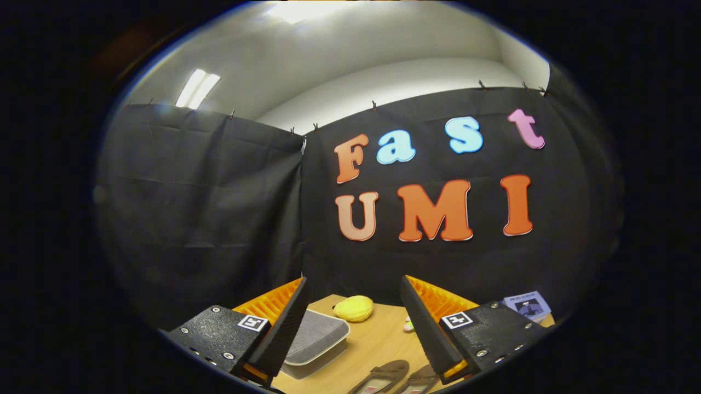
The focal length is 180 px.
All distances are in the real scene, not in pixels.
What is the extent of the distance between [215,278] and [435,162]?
1391 millimetres

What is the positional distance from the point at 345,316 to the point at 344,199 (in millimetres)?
775

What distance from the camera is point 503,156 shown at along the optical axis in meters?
0.62

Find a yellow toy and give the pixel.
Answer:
(355, 308)

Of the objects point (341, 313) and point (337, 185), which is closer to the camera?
point (341, 313)

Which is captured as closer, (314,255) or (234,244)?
(234,244)

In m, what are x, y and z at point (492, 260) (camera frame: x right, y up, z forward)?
(0.622, -0.295, 0.605)

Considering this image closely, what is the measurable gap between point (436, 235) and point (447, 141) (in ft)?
1.82

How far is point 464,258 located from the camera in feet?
2.26

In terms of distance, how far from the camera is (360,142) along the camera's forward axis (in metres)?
1.12

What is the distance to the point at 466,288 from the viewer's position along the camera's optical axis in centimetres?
64.5

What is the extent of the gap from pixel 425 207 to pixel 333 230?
0.60 metres

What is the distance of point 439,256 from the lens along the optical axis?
75.9cm

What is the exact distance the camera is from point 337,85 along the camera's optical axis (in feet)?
6.63

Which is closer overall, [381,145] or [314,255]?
[381,145]

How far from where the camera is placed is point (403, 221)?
35.04 inches

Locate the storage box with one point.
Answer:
(317, 339)

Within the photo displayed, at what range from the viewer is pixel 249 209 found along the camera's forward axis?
3.229ft

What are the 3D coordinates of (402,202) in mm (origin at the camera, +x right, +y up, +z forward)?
(239, 13, 911)
